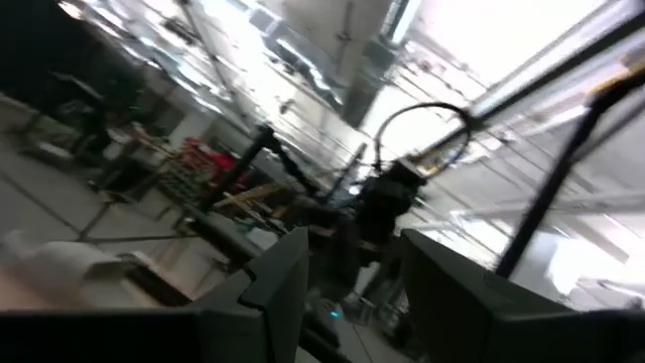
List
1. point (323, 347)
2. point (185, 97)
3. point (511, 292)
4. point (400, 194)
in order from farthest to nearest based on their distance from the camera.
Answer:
point (185, 97) > point (323, 347) > point (400, 194) > point (511, 292)

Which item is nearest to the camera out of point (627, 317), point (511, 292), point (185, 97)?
point (627, 317)

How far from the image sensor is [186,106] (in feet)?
16.887

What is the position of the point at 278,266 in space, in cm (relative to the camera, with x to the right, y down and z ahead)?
(-1.1, 1.9, 7.5)

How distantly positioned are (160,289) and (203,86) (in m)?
5.061

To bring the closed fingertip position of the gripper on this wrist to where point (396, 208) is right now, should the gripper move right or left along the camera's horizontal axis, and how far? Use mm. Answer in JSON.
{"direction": "right", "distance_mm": 81}

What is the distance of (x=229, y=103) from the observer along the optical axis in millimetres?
5434

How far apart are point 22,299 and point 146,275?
44.1 cm

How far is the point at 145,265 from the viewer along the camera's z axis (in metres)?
0.838

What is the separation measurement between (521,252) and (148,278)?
0.892 metres

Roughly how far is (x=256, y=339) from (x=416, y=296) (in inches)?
2.04

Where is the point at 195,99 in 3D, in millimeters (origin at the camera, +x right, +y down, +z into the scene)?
(-2093, -1359, 5210)

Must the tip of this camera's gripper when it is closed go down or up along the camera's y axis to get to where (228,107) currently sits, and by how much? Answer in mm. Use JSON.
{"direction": "up", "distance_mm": 1297}

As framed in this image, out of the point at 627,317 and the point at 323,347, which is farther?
the point at 323,347

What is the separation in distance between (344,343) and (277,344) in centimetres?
120.5

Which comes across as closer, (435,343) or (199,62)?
(435,343)

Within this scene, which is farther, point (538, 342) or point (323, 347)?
point (323, 347)

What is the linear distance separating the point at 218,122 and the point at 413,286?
565.4 cm

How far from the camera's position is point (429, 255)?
0.271ft

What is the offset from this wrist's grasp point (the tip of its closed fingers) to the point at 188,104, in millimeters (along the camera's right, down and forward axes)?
(-2178, -1285, 5047)

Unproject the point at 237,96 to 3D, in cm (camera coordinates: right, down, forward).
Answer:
(-148.7, -147.9, 548.4)

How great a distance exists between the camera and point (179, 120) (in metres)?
5.093

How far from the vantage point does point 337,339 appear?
1.106 m

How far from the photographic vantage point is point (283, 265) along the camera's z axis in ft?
0.250

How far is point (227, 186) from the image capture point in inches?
49.34

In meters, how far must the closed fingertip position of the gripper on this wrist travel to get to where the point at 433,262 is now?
0.035

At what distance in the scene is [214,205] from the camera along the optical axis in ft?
4.254
